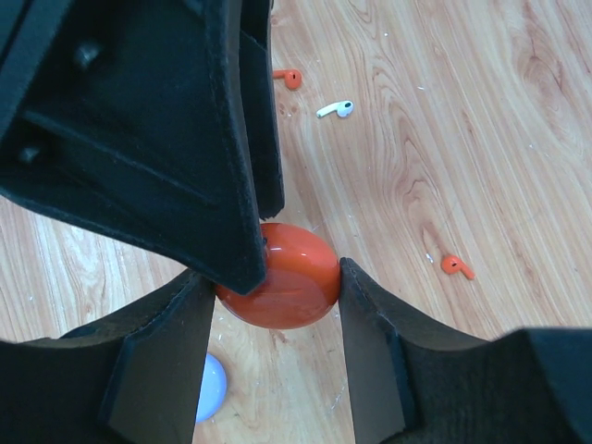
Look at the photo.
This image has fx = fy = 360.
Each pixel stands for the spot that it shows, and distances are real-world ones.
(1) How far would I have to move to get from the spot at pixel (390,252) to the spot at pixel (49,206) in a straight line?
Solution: About 10.7 inches.
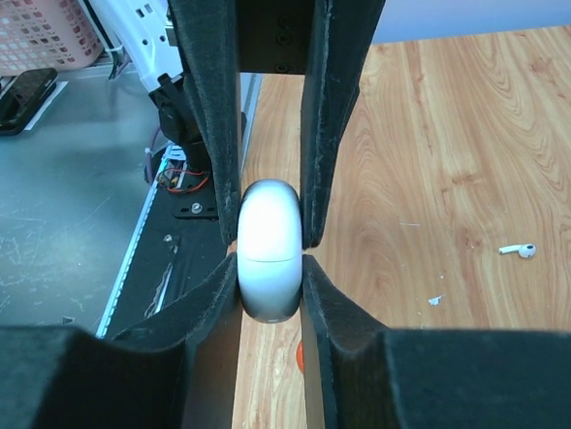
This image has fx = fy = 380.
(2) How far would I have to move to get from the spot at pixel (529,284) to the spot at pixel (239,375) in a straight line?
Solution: About 11.7 inches.
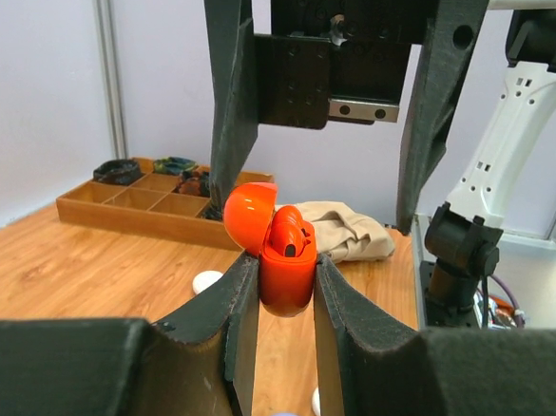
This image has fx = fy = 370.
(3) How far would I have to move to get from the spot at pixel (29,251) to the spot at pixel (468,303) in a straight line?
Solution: About 26.6 inches.
